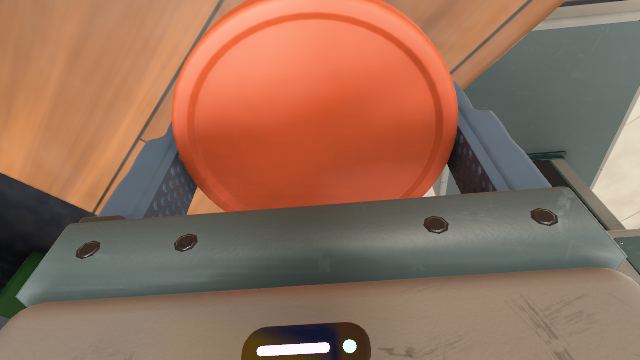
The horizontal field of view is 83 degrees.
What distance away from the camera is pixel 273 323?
0.06 m

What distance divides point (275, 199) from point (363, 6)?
0.07 m

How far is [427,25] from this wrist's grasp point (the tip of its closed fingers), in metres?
0.11

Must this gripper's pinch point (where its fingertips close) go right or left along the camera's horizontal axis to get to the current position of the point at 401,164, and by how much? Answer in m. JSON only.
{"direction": "right", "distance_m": 0.030}

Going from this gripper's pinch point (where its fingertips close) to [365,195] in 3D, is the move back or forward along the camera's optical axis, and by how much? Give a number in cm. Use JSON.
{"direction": "back", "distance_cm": 2.2}

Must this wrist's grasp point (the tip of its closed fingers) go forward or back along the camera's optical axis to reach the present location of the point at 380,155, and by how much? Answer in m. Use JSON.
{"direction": "back", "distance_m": 0.034}

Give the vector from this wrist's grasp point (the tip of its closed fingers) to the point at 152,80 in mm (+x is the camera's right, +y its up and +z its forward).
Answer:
(-111, 36, 82)

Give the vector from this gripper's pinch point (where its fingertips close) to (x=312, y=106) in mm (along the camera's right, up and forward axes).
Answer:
(-1, -7, -46)

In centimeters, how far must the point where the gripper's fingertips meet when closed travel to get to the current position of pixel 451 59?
12.4

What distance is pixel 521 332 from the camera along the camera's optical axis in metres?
0.05

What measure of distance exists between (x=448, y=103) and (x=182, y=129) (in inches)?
3.34

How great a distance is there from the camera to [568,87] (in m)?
0.82

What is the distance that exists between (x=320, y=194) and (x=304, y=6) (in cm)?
6.7

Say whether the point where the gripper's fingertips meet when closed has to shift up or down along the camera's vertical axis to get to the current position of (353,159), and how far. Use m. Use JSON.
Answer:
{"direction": "down", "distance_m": 0.023}

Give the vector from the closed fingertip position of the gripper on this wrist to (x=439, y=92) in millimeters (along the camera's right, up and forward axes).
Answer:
(37, -4, -50)

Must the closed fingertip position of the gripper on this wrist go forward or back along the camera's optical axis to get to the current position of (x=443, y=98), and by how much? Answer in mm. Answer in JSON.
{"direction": "back", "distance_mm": 49}

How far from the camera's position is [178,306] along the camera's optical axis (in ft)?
0.20

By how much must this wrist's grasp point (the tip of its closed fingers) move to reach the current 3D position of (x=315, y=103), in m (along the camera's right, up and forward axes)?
(0.000, -0.006, -0.047)

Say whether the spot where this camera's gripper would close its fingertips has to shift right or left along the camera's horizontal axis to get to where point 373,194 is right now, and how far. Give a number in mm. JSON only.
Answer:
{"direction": "right", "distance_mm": 21}

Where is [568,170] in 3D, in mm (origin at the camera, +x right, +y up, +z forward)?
(604, 23, 884)
